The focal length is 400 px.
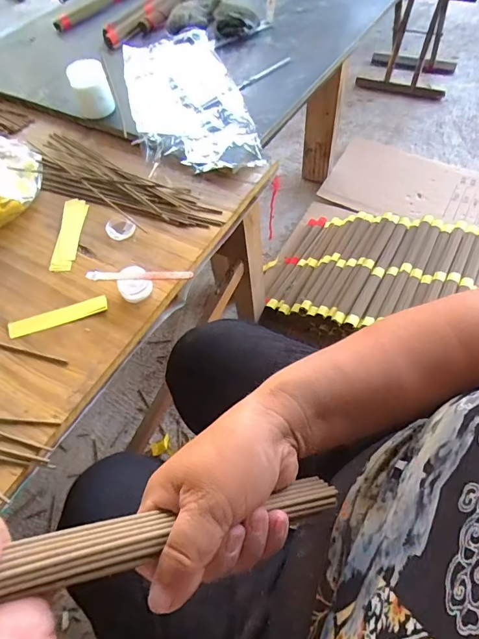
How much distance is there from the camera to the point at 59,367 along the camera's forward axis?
1.403ft

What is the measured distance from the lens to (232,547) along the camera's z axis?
0.205 m

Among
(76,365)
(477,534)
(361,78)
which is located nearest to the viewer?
(477,534)

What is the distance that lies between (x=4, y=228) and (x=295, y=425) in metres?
0.513

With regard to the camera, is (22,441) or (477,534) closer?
(477,534)

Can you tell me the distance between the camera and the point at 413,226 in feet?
2.791

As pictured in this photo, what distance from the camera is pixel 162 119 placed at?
609mm

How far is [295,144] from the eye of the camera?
1332 mm

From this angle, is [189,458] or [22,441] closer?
[189,458]

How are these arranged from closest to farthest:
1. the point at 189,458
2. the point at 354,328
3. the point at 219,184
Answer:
the point at 189,458, the point at 219,184, the point at 354,328

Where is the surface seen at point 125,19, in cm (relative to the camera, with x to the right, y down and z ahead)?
(-23.4, -61.6, 82.2)

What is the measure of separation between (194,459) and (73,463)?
2.268 feet

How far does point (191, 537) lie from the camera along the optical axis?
19.2 centimetres

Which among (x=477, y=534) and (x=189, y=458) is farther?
(x=189, y=458)

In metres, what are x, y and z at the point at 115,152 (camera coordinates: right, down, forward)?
(-0.197, -0.264, 0.633)

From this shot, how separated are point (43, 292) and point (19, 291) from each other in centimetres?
3.2

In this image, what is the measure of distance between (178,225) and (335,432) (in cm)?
36.9

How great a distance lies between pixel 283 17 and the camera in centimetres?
81.1

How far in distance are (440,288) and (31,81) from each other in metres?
0.855

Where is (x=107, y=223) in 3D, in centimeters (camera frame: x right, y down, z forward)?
(-17.8, -13.0, 53.7)

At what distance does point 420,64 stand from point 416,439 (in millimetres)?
1697

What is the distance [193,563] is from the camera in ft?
0.618

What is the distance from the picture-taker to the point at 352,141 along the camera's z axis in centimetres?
124.3
